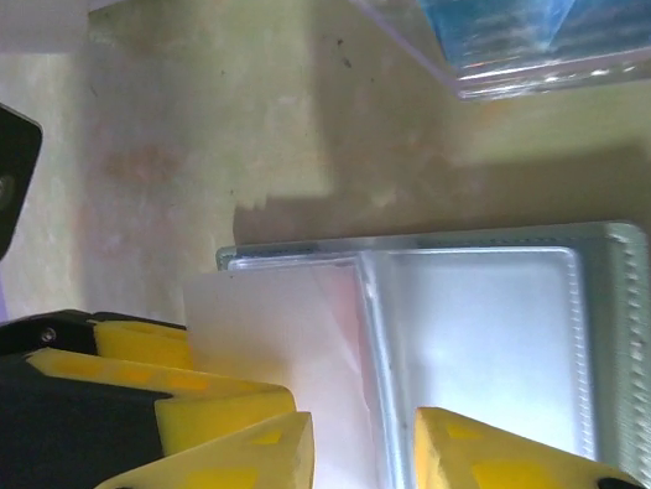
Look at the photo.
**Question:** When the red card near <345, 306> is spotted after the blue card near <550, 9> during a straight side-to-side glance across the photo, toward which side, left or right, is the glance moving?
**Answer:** left

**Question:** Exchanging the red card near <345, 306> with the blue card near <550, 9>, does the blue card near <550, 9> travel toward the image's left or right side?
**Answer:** left

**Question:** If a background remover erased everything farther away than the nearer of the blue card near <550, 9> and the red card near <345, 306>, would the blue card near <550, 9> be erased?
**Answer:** no

